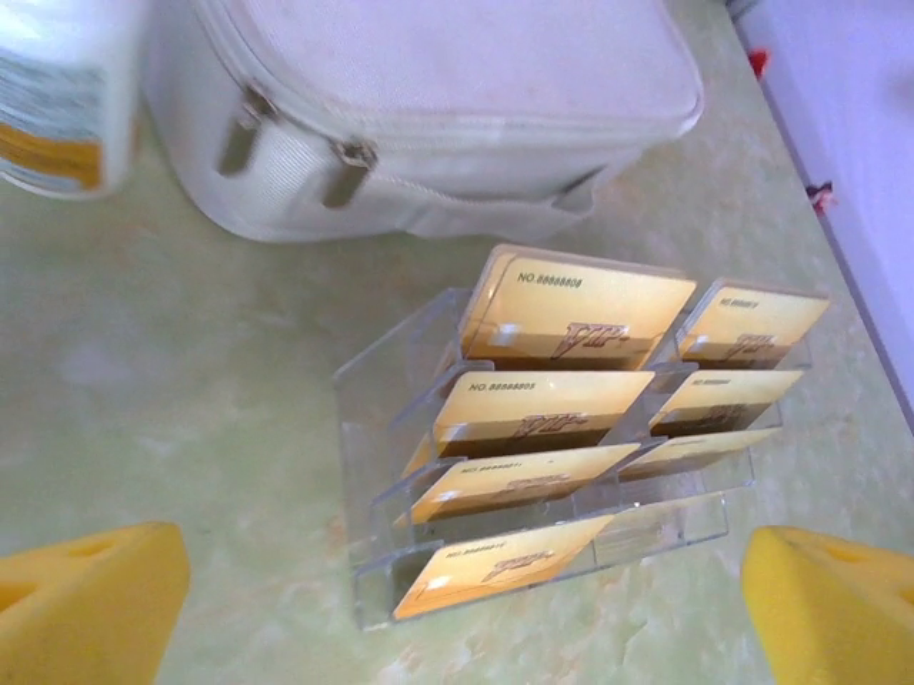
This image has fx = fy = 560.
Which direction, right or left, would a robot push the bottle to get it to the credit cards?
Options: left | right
right
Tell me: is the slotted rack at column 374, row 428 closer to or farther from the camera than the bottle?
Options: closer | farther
farther
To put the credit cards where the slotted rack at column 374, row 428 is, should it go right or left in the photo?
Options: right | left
left
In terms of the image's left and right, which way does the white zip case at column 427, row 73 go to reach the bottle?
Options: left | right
left
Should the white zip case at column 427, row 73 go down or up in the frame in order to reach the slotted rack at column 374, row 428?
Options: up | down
down
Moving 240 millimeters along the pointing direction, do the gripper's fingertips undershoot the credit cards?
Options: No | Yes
No
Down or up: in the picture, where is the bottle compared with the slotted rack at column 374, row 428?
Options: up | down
up
